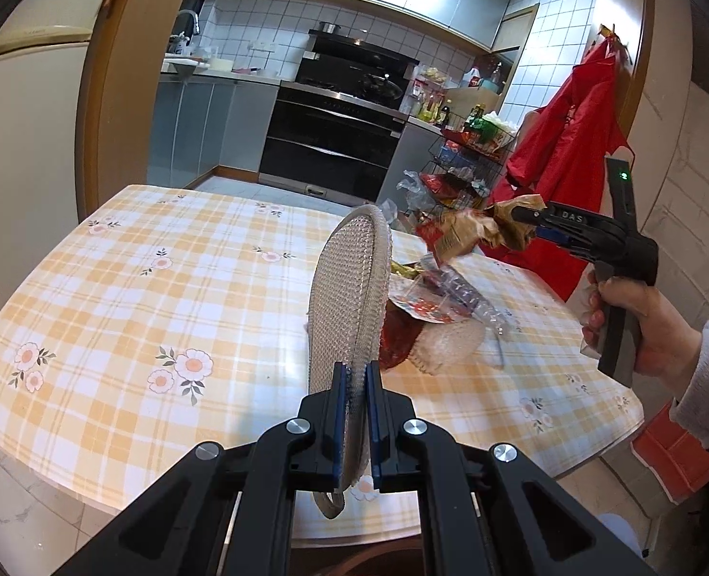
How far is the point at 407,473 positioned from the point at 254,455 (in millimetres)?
37

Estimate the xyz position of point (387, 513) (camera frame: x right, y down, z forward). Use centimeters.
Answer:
(2.8, 18.8, 19.3)

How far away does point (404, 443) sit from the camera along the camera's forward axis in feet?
0.228

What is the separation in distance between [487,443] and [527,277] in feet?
2.124

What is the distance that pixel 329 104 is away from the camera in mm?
1696

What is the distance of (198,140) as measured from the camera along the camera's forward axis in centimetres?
139.5

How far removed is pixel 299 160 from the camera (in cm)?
194.6

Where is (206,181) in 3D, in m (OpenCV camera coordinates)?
(-1.025, -0.745, 1.781)

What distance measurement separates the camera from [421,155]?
1.898 meters

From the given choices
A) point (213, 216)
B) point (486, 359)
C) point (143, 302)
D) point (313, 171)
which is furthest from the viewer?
point (313, 171)

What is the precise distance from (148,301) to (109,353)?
0.282ft

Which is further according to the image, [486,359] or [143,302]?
[486,359]

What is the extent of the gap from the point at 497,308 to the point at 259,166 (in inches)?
76.31

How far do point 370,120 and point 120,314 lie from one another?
1953 mm

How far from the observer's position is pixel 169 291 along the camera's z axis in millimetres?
311

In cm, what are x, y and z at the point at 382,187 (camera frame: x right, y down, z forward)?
(20.1, -73.7, 207.1)

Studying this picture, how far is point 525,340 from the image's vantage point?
483 millimetres

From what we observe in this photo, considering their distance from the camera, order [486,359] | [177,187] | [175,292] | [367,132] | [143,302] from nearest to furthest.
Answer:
[143,302] → [175,292] → [486,359] → [177,187] → [367,132]

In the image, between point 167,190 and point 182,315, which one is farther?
point 167,190

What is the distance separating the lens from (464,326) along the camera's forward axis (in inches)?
13.54

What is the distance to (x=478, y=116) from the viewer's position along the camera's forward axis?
1.293 metres

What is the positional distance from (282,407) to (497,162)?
5.264ft

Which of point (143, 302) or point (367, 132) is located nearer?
point (143, 302)
